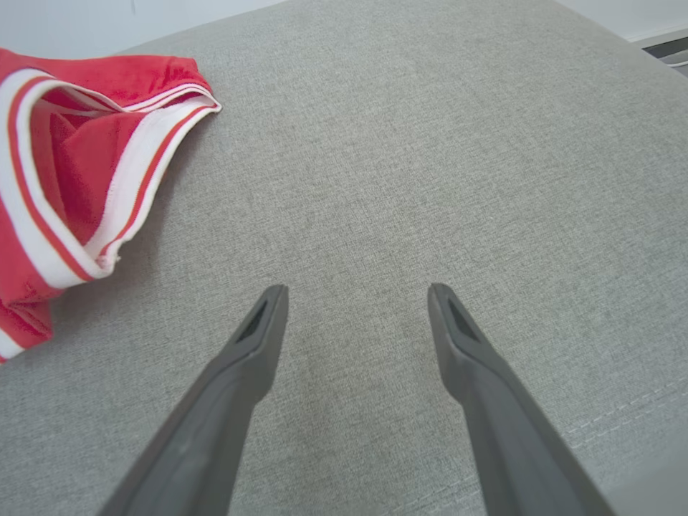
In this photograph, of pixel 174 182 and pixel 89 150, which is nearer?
pixel 89 150

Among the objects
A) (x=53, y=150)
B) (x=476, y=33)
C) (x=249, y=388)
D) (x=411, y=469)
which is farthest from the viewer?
(x=476, y=33)

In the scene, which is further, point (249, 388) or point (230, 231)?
point (230, 231)

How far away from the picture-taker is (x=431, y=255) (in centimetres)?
17.1

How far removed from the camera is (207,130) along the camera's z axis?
230 mm

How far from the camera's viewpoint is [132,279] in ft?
0.597

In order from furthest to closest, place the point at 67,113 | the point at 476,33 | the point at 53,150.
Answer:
the point at 476,33 > the point at 67,113 > the point at 53,150

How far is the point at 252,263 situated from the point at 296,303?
3.2 centimetres

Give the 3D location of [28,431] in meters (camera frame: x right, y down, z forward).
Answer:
(-0.139, 0.076, 0.157)

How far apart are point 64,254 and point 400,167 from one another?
0.159 metres

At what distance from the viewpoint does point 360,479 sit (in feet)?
0.452

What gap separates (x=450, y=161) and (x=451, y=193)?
0.86 inches

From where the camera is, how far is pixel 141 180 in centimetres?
18.9

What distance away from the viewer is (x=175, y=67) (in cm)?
23.9

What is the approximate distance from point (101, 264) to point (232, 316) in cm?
6.0

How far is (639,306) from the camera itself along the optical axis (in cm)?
15.1

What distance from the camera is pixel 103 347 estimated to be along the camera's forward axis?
6.64 inches

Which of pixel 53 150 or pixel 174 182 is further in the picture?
pixel 174 182

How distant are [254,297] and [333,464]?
0.264ft

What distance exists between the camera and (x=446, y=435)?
0.457 ft

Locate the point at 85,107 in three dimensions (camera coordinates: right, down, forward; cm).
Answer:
(-14.1, -8.3, 19.7)

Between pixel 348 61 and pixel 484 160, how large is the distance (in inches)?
5.22

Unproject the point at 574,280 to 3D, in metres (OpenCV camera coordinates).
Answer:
(0.109, 0.011, 0.158)
